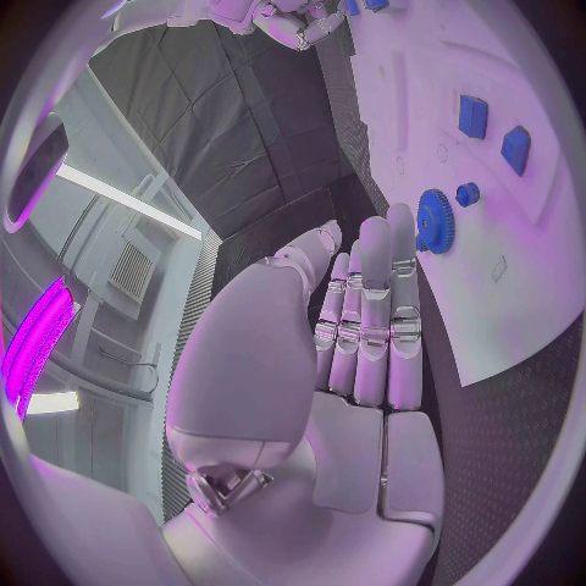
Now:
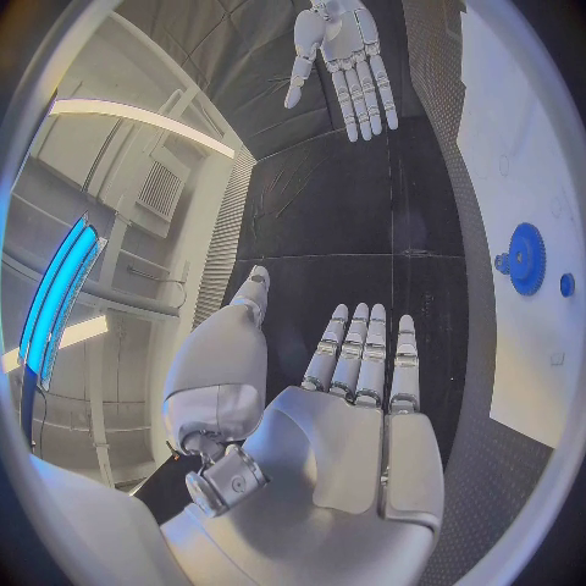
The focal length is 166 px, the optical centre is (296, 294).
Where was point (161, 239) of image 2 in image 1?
[132, 321]
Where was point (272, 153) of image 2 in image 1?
[236, 232]
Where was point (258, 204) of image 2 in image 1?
[224, 282]
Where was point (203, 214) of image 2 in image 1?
[173, 296]
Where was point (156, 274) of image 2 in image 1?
[128, 357]
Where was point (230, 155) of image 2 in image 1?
[197, 237]
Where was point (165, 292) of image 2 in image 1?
[137, 376]
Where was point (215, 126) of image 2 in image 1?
[183, 210]
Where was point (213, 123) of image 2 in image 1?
[181, 208]
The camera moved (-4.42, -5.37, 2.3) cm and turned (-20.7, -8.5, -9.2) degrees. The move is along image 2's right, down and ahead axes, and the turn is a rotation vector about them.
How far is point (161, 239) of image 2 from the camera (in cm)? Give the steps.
Match in image 1: (132, 321)
Lens distortion: too large to triangulate
Depth: about 145.3 cm
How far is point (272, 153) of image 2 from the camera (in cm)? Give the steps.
Match in image 1: (236, 232)
Lens distortion: too large to triangulate
Depth: about 122.2 cm
